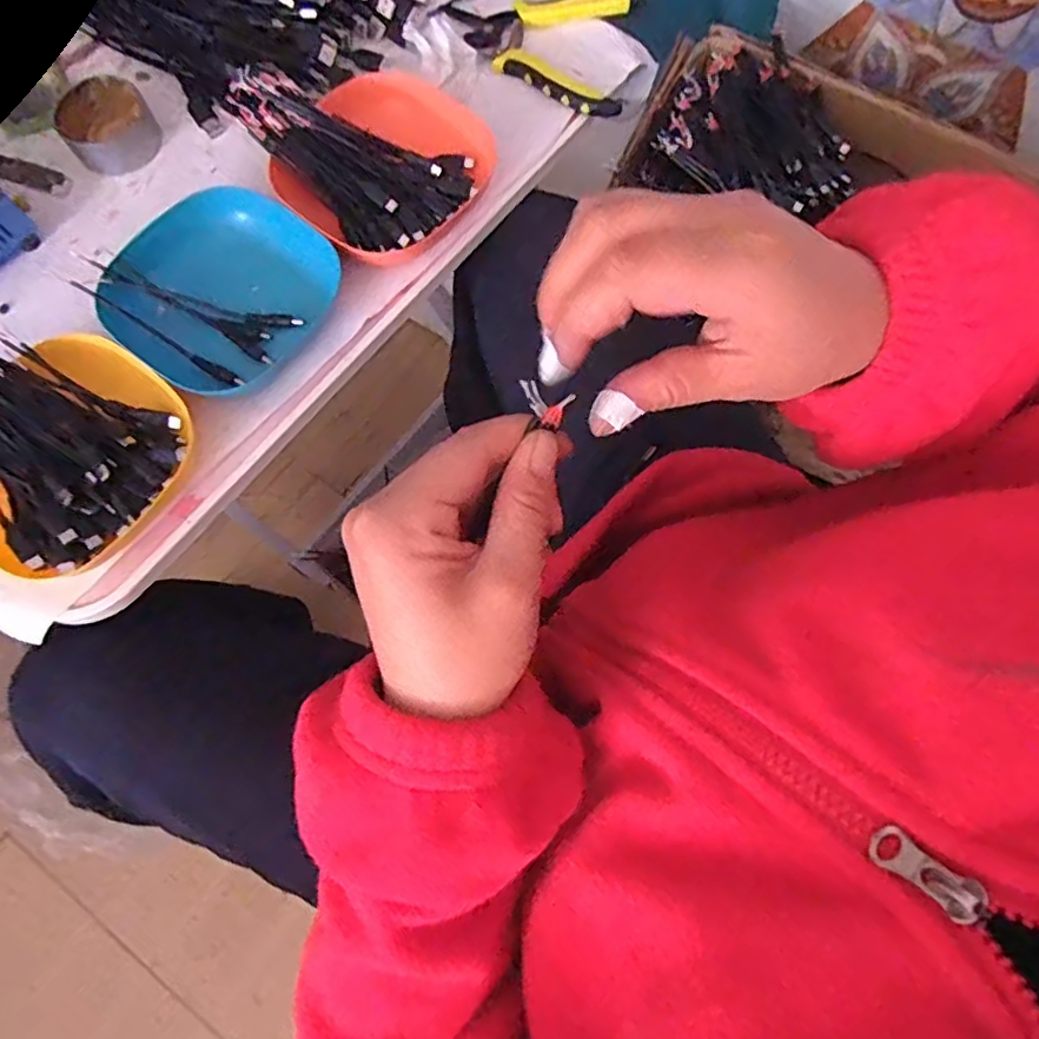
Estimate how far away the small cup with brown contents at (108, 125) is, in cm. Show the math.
Opposite edges: (80, 81), (144, 166)
Physical size: about 7.9 cm
Size in the image = sqrt((144 - 80)^2 + (166 - 81)^2) = 106 px
Focal length: about 660 px
Depth = focal length * physical size / size in the image = 660 * 7.9 / 106 = 49.2 cm
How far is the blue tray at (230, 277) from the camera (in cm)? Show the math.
Opposite edges: (283, 206), (155, 371)
Physical size: about 14.0 cm
Size in the image = sqrt((283 - 155)^2 + (371 - 206)^2) = 209 px
Depth = focal length * physical size / size in the image = 660 * 14.0 / 209 = 44.2 cm
